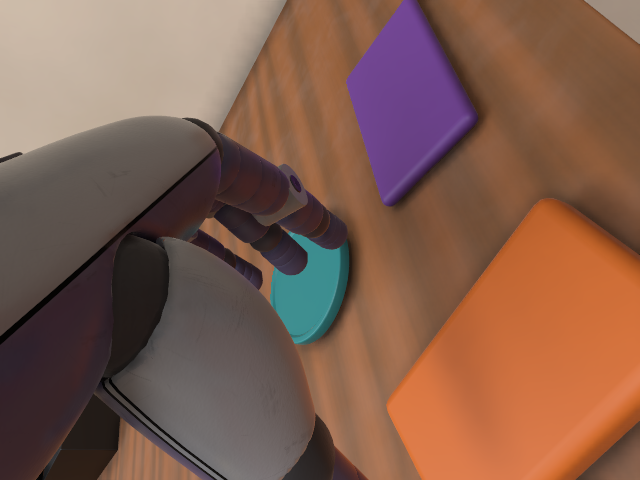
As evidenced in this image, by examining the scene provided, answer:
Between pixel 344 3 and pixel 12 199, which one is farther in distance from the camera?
pixel 344 3

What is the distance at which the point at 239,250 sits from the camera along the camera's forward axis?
0.59m

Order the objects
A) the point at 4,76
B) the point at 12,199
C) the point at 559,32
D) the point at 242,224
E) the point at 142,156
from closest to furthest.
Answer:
1. the point at 12,199
2. the point at 142,156
3. the point at 242,224
4. the point at 559,32
5. the point at 4,76

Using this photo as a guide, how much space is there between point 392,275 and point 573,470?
0.17 meters

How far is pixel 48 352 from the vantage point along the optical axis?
6.1cm

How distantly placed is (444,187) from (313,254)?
0.448ft

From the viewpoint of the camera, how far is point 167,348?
7.8cm

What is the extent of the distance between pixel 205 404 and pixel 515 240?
0.19 metres

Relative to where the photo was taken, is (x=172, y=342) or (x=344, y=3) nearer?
(x=172, y=342)

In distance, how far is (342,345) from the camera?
1.219ft

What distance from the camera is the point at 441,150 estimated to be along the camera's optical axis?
31.5cm

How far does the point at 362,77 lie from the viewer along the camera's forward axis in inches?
16.17

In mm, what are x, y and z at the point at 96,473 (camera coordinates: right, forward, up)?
(-410, 911, -429)

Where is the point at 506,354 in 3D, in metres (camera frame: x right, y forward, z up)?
(0.084, 0.224, -0.052)

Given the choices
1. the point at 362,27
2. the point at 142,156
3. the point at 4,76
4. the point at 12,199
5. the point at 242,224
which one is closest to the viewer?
the point at 12,199

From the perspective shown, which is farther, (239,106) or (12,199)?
(239,106)

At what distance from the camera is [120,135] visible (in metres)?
0.10

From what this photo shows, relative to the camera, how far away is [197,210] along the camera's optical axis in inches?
4.31

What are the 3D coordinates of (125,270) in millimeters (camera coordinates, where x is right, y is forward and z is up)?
(-31, 78, -5)

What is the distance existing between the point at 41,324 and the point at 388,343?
0.29 metres

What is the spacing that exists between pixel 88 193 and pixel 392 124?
0.999 ft

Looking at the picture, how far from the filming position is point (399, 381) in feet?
1.02

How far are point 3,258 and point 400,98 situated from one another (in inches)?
12.99
